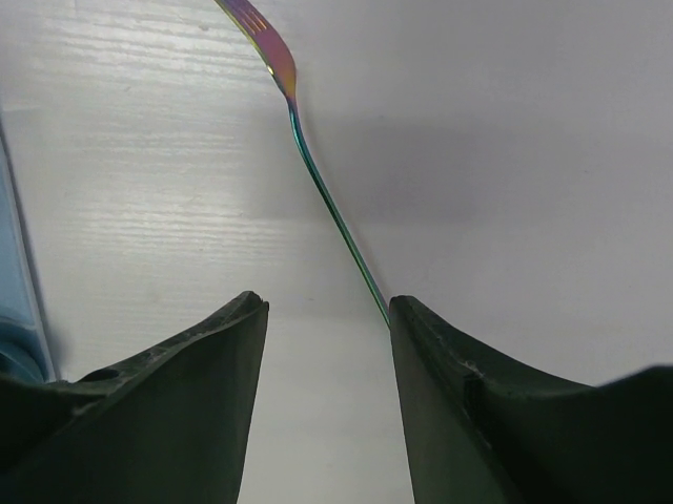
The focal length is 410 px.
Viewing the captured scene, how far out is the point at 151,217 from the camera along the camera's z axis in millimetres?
182

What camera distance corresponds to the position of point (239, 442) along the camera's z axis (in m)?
0.11

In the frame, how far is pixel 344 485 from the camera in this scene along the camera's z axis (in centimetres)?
27.1

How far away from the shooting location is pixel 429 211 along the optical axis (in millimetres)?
188

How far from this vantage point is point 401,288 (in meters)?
0.20

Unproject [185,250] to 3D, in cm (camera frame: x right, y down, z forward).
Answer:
(-6.8, 0.1, 19.0)

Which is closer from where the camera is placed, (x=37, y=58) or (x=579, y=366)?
(x=37, y=58)

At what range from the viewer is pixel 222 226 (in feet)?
0.61

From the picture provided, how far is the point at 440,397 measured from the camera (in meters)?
0.08

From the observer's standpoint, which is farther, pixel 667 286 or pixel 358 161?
pixel 667 286

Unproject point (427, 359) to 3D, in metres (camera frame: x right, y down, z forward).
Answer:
(0.022, 0.026, 0.095)

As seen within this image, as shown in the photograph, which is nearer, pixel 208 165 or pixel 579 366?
pixel 208 165

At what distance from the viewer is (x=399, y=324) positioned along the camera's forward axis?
0.13m

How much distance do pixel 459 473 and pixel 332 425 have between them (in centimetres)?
18.6

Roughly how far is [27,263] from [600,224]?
10.62 inches

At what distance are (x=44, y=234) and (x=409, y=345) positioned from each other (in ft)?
0.55

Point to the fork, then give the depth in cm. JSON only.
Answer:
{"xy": [315, 169], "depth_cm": 17.5}

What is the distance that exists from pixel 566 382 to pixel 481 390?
0.76 inches
